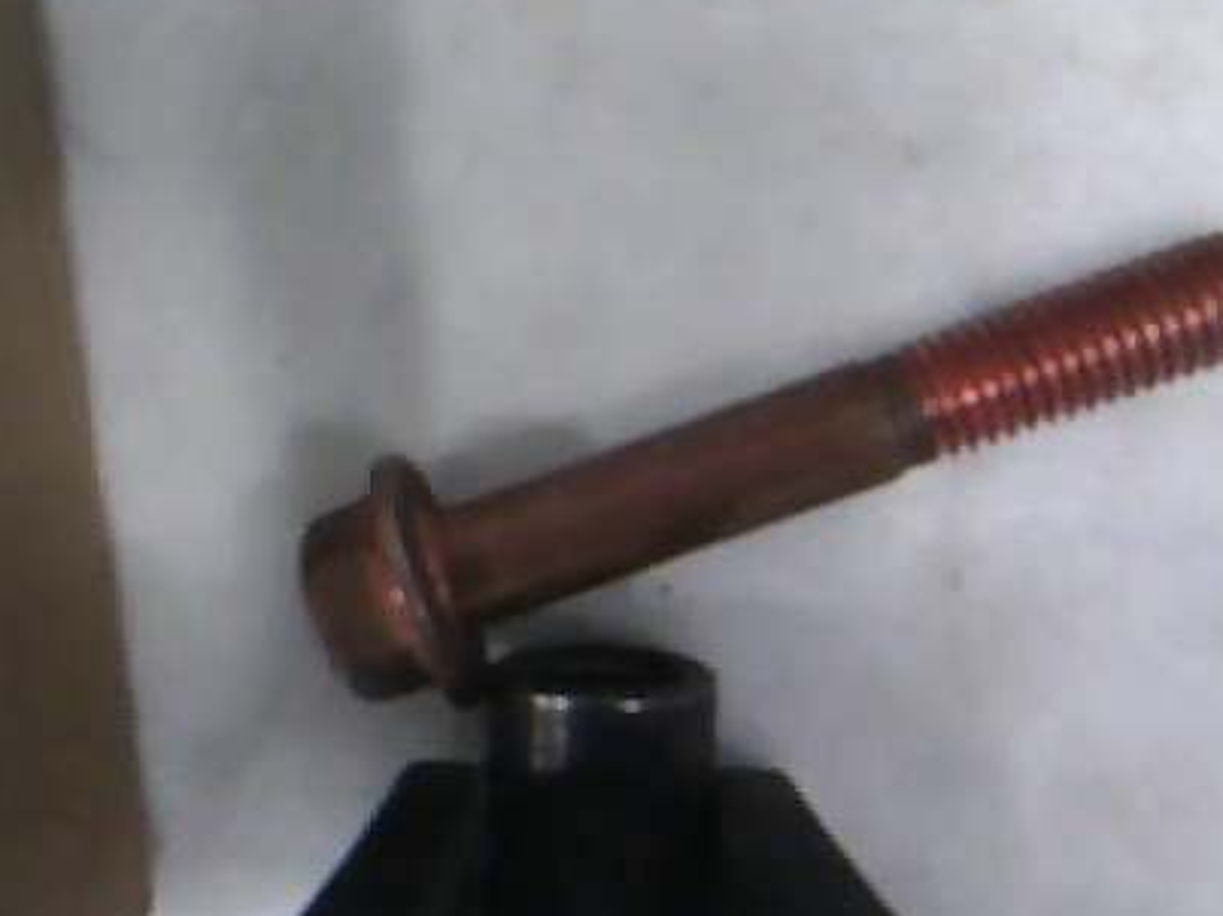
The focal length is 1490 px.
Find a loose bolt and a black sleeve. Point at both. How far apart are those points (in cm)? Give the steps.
Loose bolt: pixel (790, 459), depth ≈ 11.4 cm
Black sleeve: pixel (599, 878), depth ≈ 10.7 cm
Offset in the image plane ≈ 3.3 cm
Depth offset = 11.4 − 10.7 = 0.7 cm
Distance = √(offset in the image plane² + depth offset²) = √(3.3² + 0.7²) = 3.4 cm
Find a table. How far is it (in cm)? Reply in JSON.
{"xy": [1063, 878], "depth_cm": 12.2}
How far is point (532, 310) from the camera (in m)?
0.12
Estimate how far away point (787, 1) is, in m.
0.12
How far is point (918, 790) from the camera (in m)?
0.12
